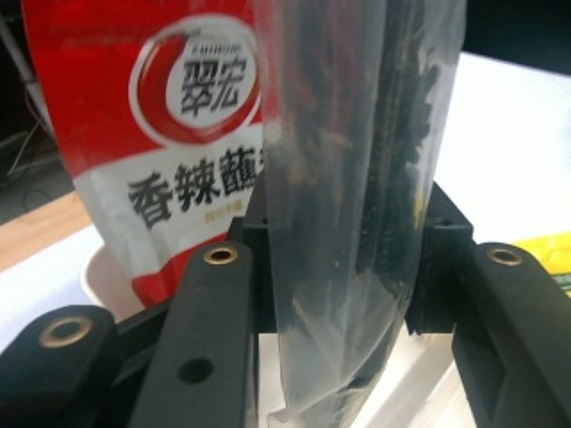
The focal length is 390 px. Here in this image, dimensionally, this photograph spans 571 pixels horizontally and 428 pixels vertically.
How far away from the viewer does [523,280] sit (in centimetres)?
6.6

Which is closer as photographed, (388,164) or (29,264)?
(388,164)

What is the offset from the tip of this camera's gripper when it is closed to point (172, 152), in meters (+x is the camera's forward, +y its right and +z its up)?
(0.093, -0.070, 0.026)

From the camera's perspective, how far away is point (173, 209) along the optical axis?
8.31 inches

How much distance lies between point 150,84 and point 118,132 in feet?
0.084

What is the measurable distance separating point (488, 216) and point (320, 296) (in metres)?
0.303

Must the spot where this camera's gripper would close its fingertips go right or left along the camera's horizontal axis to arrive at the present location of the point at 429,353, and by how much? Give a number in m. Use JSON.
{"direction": "right", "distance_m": 0.076}

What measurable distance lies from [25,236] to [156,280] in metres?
0.262

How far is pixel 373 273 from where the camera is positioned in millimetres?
73

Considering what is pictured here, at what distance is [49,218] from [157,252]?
0.267 meters

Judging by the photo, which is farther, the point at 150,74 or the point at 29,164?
the point at 29,164

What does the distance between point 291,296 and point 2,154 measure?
2.003 metres

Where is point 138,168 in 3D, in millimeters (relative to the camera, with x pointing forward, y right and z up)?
(188, -69, 21)

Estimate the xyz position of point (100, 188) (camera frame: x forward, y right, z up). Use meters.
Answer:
(0.175, -0.080, 0.011)

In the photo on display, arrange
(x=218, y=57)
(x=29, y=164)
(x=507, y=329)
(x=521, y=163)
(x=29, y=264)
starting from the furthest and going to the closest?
1. (x=29, y=164)
2. (x=521, y=163)
3. (x=29, y=264)
4. (x=218, y=57)
5. (x=507, y=329)

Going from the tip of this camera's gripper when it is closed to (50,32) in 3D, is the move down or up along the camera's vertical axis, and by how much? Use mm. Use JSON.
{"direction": "up", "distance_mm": 59}

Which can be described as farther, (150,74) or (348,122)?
(150,74)

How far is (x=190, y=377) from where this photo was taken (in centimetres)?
5.4

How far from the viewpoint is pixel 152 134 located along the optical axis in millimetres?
187

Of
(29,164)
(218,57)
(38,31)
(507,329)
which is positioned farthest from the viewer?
(29,164)

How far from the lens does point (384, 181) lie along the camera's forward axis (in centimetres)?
6.6

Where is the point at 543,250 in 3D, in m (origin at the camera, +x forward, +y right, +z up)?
(0.271, 0.191, -0.027)

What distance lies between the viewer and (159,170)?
0.197 m

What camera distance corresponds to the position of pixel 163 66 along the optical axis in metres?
0.178

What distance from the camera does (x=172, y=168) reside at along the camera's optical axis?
20.3cm

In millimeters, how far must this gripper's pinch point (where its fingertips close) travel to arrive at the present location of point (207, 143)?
124

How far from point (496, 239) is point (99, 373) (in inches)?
12.47
